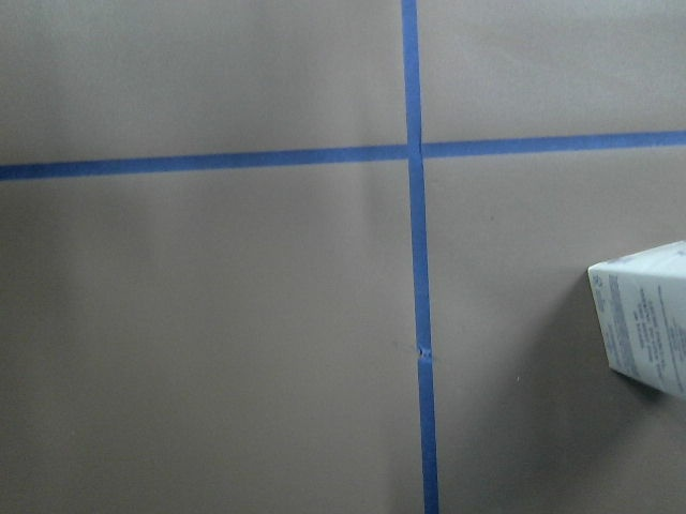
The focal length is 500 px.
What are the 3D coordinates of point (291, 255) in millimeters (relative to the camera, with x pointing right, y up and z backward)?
(-34, 3, -327)

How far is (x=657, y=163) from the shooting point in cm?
32.7

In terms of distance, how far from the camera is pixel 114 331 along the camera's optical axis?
328 mm

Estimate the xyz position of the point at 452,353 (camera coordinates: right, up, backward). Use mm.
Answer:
(73, -63, -331)

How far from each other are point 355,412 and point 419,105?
0.678 feet

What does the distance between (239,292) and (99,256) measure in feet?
0.31

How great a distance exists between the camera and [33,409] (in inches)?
12.96

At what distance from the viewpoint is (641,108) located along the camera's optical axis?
326 mm

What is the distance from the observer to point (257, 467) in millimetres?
333

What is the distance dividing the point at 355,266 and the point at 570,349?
154 millimetres

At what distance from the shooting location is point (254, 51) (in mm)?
321

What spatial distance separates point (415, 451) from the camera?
0.33 metres

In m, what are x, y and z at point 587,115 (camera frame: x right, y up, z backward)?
(0.160, 0.095, -0.325)

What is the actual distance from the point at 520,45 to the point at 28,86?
1.047ft

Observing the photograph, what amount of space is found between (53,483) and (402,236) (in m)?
0.29

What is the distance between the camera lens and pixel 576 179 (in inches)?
12.88

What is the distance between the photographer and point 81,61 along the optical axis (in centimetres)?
32.0

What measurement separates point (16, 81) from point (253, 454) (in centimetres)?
28.8
